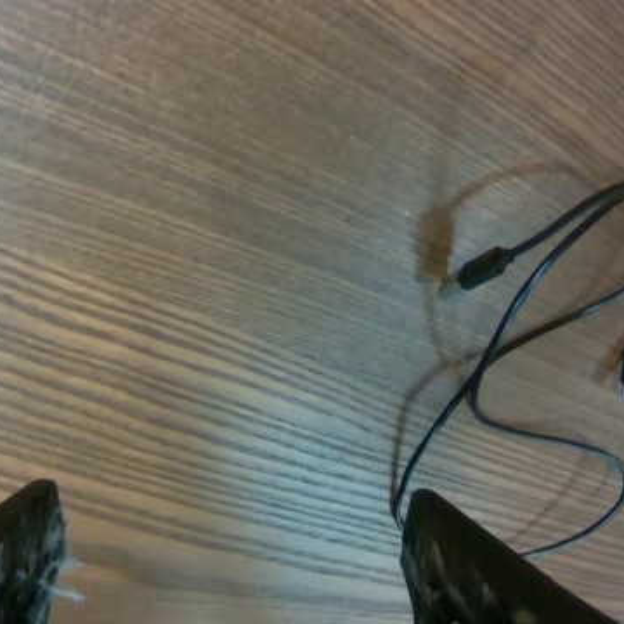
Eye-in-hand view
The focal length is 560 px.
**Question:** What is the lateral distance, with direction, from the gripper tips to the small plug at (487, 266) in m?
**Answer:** right 0.096

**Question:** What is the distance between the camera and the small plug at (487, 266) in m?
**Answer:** 0.215

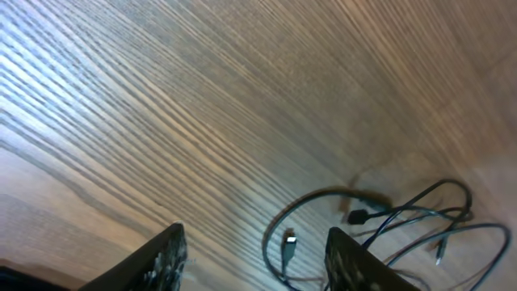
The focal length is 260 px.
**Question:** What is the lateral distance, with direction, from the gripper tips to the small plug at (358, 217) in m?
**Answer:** right 0.099

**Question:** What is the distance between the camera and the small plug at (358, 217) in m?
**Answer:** 0.258

